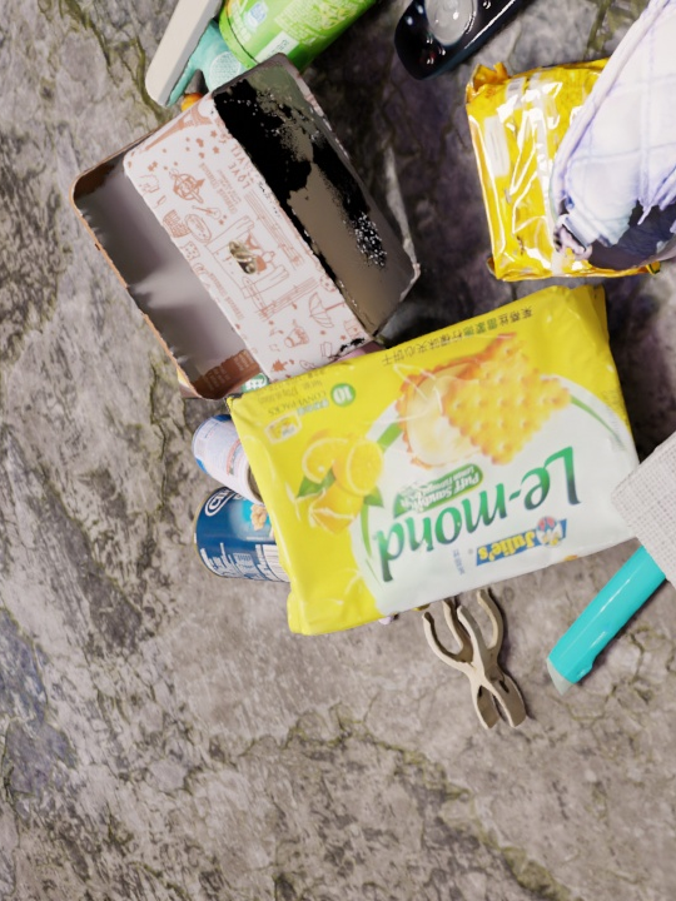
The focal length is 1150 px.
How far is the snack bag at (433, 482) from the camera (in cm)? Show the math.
Edges: (267, 513), (623, 401)
Real size ≈ 22.7 cm
Apparent size = √((623 - 267)² + (513 - 401)²) = 373 px
Depth = focal length · real size / apparent size = 1150 · 22.7 / 373 = 70.0 cm
